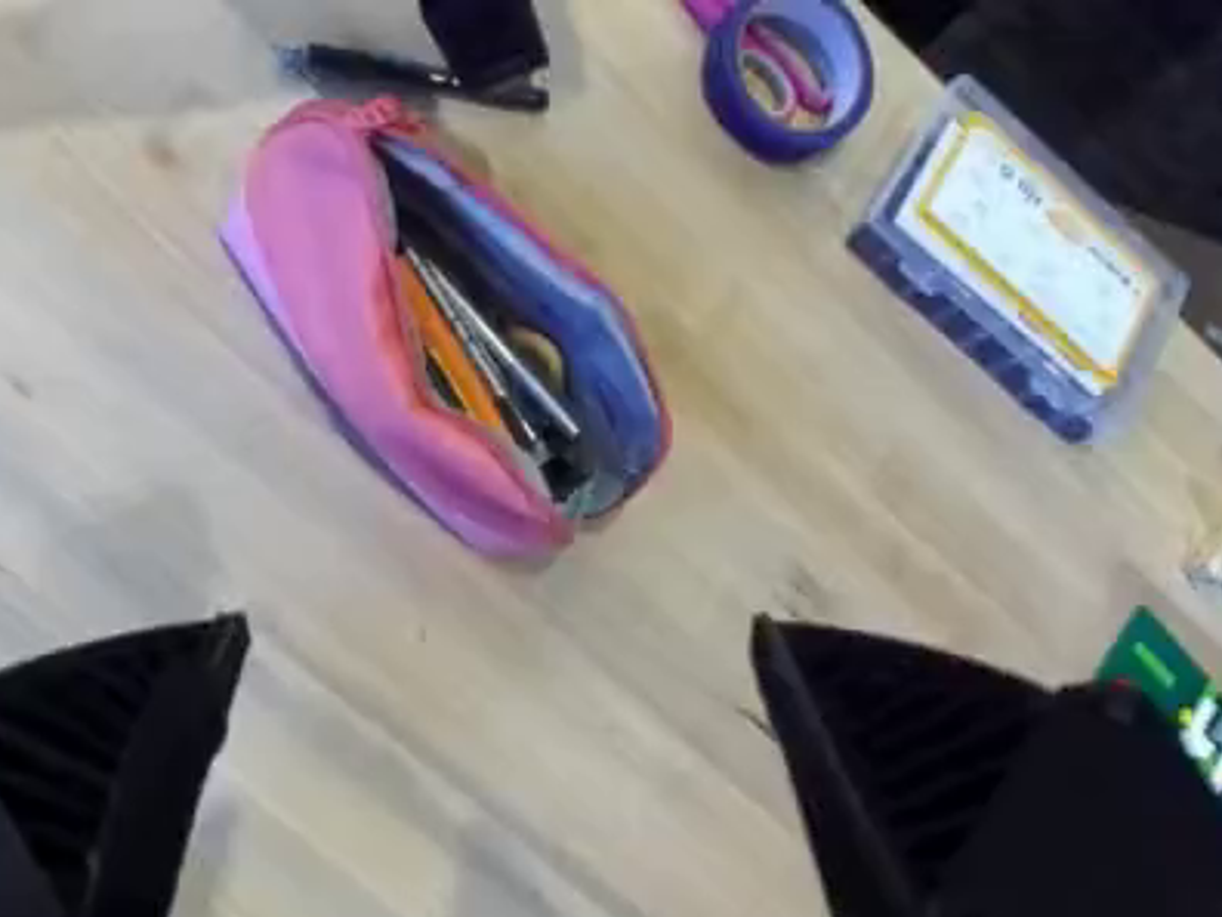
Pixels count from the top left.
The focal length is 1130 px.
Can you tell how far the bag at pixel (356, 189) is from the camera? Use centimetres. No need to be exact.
Roughly 45 centimetres.
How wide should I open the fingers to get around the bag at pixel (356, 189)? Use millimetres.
That'd be about 124 millimetres.
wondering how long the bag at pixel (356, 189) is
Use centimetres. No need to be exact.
It's 22 centimetres long.
